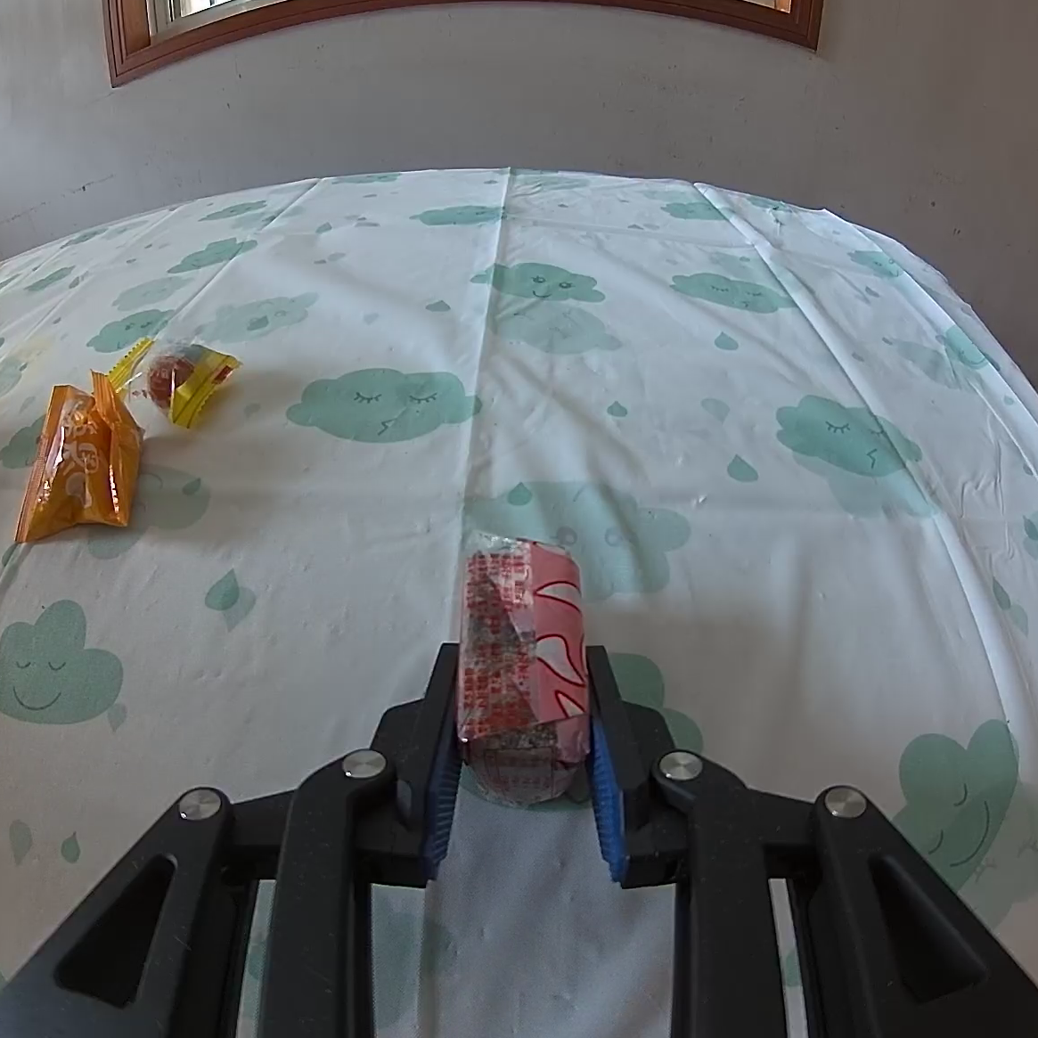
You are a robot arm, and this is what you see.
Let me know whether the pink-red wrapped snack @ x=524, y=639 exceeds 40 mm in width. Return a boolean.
False
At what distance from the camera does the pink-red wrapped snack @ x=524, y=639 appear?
10 cm.
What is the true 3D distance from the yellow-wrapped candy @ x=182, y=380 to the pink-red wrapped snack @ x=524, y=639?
17 cm.
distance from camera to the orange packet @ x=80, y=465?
14 cm.
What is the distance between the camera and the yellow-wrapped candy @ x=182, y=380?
18 cm.
